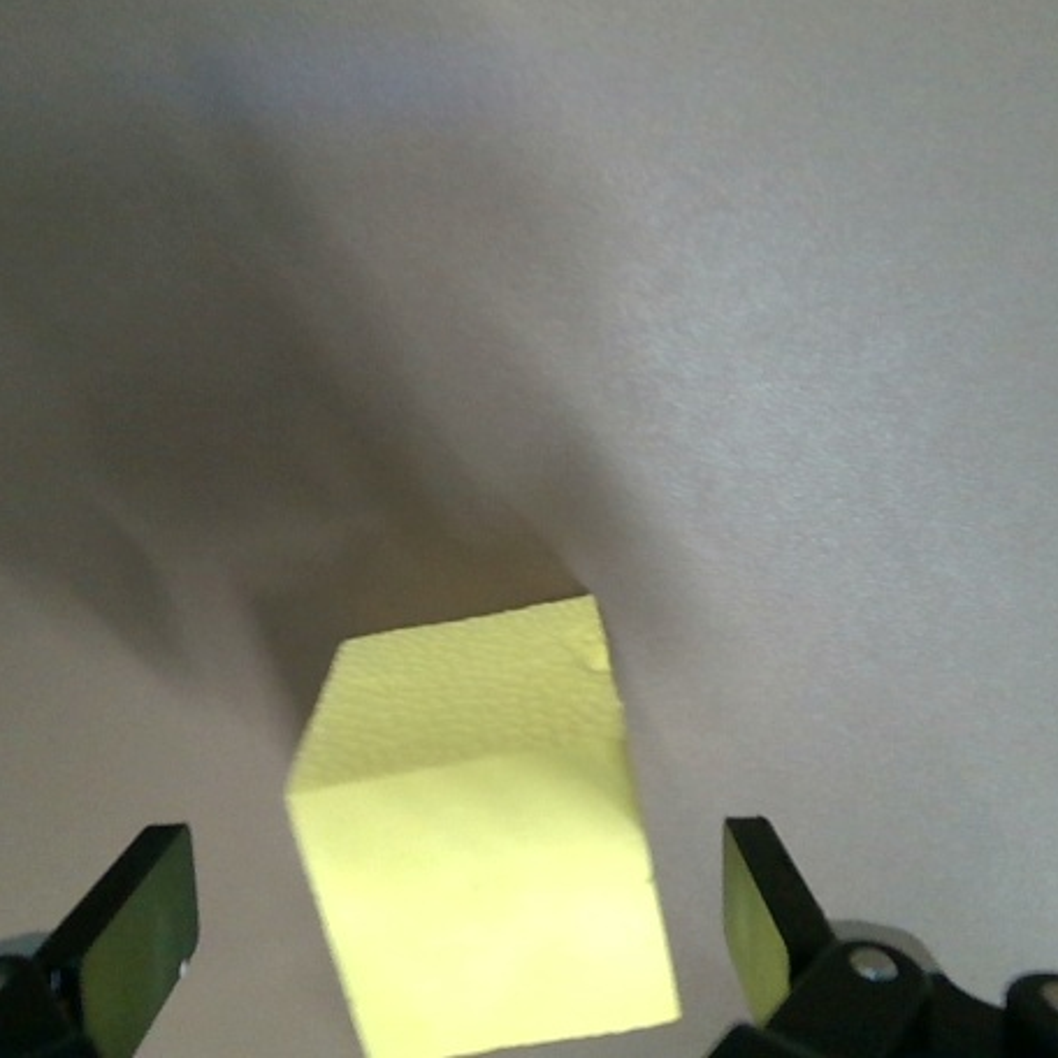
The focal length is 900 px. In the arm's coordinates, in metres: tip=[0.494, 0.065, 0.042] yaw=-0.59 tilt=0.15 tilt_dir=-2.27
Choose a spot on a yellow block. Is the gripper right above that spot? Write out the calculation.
Yellow block: pixel (460, 785)
Where the gripper would land: (461, 831)
Gap right in the image ~ 0.001 m
Gap up in the image ~ 0.016 m
Image right, in the arm's axes = (cos(yaw), sin(yaw)) = (cos(-0.59), sin(-0.59)) = (0.831, -0.556)
Image up, in the arm's axes = (-sin(yaw), cos(yaw)) = (0.556, 0.831)
Move = gap right * image right + gap up * image up = 0.001 * (0.831, -0.556) + 0.016 * (0.556, 0.831) = (0.010, 0.013) m
New position = tip + move = (0.494, 0.065) + (0.010, 0.013) = (0.504, 0.078) m
Length of the move = sqrt(0.010**2 + 0.013**2) = 0.016 m
Lined up (within 0.02 m)? 0.016 < 0.02, so yes
